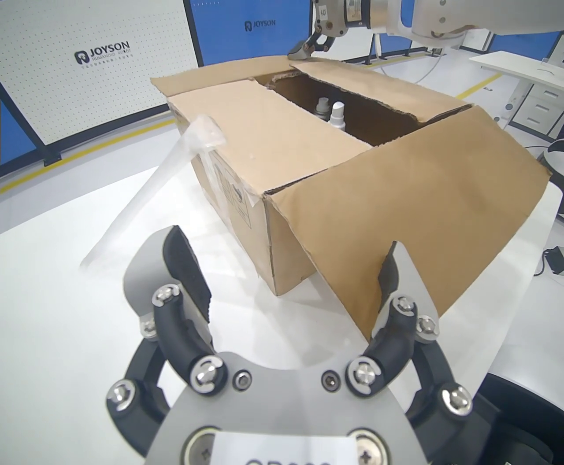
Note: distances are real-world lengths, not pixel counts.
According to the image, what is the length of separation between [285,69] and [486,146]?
0.29 m

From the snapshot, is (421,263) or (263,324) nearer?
(421,263)

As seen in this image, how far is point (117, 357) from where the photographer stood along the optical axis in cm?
22.2

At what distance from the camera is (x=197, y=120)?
19.4 cm

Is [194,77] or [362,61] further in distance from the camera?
[362,61]

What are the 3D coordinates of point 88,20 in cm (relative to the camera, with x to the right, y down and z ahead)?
(-148.7, -159.6, 135.8)

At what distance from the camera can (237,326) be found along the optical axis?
0.791 feet

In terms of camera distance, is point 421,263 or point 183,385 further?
point 183,385

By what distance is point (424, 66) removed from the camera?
317.8 cm

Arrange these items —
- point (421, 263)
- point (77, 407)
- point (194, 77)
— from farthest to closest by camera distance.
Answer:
point (194, 77) → point (77, 407) → point (421, 263)

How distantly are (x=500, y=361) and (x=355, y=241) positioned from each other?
3.210ft

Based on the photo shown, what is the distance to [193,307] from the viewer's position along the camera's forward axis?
0.274ft

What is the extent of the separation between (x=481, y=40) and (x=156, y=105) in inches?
254.59

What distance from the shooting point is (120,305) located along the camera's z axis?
0.848 feet

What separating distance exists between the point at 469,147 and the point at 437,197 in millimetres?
89

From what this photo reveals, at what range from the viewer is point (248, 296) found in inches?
10.38

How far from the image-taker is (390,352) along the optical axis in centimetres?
6.7

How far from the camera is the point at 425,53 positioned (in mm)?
3684

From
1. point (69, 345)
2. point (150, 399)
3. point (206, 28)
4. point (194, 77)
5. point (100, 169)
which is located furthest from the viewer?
point (206, 28)

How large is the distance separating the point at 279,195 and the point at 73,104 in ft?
8.19

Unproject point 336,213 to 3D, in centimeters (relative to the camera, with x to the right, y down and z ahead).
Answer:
(3.3, -1.3, 13.8)

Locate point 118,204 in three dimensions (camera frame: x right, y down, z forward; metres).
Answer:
(-0.305, -0.054, 0.372)

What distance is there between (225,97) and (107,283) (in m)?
0.29
